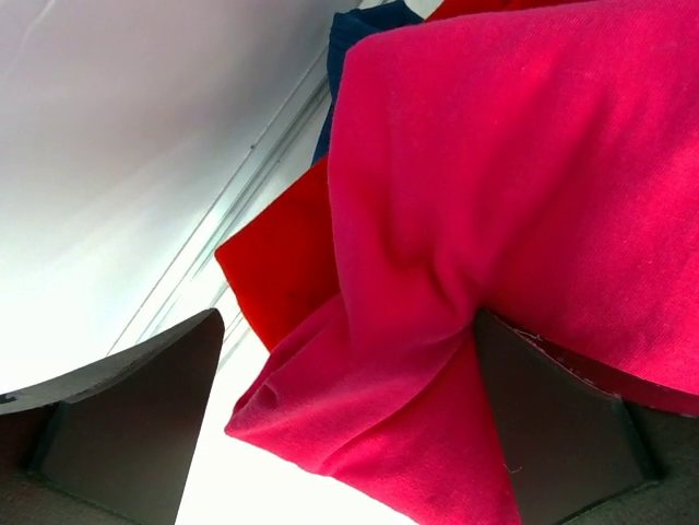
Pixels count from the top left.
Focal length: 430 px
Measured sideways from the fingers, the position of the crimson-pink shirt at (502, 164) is 4.9 centimetres right.
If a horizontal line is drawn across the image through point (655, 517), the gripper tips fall above it.
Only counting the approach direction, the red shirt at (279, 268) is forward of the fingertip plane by 2.7 centimetres.
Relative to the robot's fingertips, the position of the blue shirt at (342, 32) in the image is higher.
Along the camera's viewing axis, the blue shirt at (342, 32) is 18.6 centimetres out.
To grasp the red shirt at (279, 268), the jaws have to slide left.
